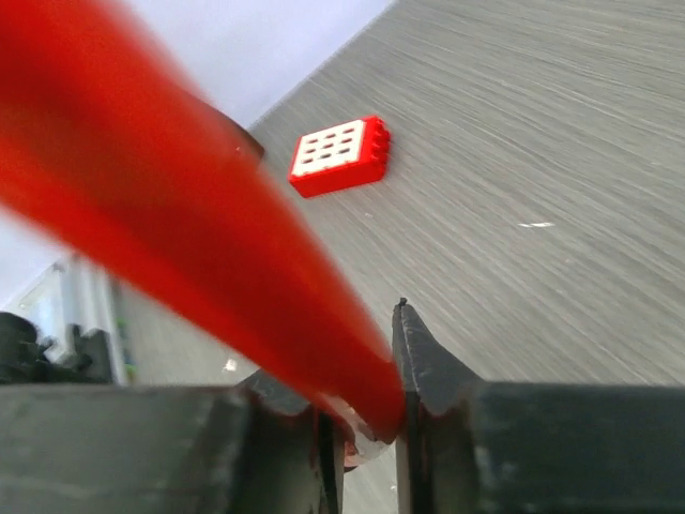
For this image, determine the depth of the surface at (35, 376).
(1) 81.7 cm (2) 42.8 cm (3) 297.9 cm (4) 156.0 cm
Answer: 2
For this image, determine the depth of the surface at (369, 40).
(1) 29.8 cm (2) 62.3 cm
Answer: 2
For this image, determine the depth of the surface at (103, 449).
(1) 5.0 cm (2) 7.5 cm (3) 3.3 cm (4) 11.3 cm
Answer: 3
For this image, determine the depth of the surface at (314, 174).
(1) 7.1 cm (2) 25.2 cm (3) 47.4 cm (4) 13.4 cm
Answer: 3
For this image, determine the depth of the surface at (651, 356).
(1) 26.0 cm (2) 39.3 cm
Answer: 1
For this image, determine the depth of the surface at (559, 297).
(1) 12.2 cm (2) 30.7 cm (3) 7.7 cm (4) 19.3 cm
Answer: 2
